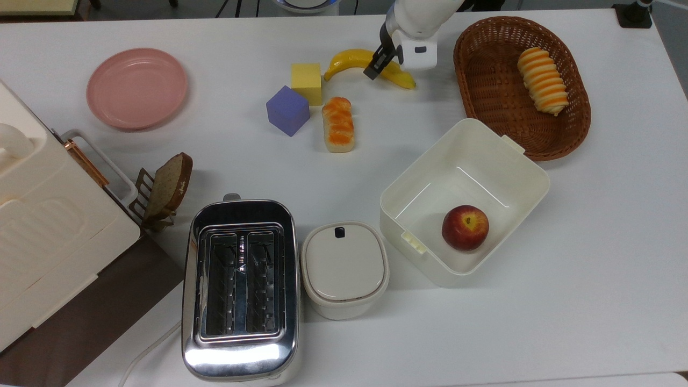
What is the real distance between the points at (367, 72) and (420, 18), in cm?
22.5
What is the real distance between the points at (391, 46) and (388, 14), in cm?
6.2
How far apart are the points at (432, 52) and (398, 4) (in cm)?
10.3
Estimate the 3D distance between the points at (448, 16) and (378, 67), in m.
0.201
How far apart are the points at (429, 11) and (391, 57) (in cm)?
21.7
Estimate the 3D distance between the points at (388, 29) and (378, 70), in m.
0.095
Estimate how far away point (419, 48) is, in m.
0.829
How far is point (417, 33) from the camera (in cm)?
80.4
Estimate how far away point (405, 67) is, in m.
0.835
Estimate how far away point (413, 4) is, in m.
0.744
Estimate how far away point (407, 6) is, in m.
0.762
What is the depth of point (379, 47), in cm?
94.2
